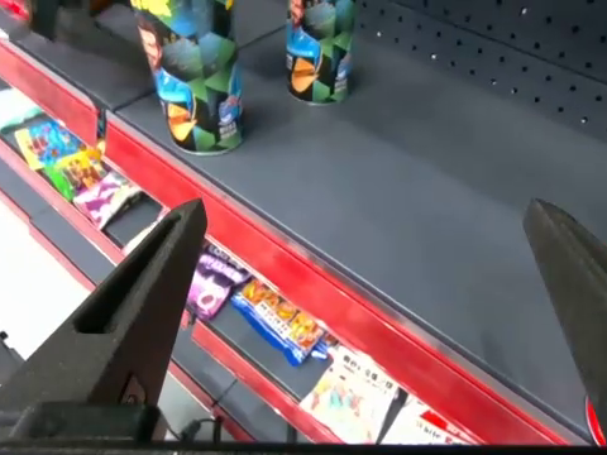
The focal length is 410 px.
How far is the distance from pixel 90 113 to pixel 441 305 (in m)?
0.360

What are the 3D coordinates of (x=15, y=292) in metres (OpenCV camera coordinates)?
(-0.783, 0.178, 1.193)

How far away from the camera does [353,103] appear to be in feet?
1.380

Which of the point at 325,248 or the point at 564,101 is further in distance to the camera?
the point at 564,101

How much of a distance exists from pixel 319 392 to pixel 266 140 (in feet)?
1.372

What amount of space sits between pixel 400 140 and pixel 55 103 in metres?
0.349

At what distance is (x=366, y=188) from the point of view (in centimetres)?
34.1

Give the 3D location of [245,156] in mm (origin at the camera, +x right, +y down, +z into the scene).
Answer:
(-49, -62, 364)

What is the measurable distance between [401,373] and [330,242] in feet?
0.336

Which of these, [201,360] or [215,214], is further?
[201,360]

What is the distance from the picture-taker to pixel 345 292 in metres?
0.280

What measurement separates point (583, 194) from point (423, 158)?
5.59 inches

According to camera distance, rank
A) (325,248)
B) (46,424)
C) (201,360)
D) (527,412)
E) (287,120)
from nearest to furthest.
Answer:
(46,424), (527,412), (325,248), (287,120), (201,360)

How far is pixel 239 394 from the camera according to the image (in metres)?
1.013

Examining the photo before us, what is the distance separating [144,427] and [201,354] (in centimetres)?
106.6

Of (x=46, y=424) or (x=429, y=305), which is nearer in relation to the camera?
(x=46, y=424)

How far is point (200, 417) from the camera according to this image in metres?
1.039

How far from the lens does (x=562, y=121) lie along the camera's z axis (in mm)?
412

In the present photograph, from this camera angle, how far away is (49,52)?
470 mm

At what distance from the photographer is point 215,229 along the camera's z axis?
34.5 centimetres

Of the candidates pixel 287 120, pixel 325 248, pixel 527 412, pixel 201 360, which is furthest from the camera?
pixel 201 360

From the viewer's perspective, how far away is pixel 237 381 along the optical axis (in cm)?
103.5

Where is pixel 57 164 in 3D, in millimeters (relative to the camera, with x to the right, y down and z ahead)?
(-518, -133, 917)
